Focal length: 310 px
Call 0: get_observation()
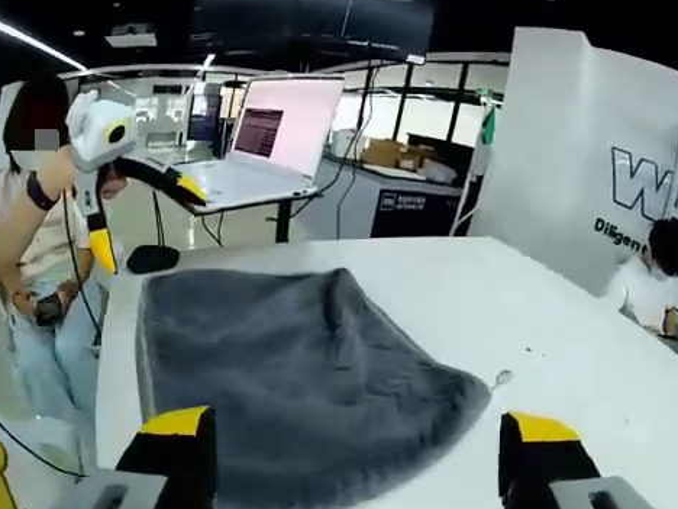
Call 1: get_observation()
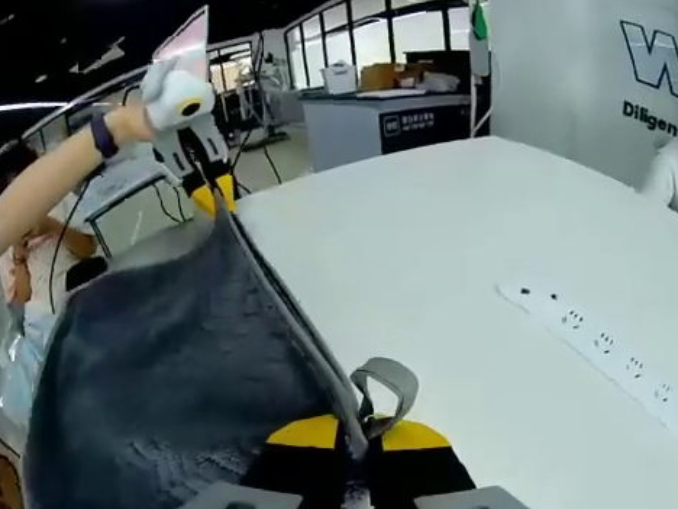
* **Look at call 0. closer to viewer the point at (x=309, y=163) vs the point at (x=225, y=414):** The point at (x=225, y=414).
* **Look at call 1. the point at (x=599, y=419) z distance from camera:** 6 inches.
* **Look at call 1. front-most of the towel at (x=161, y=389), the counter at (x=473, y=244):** The towel.
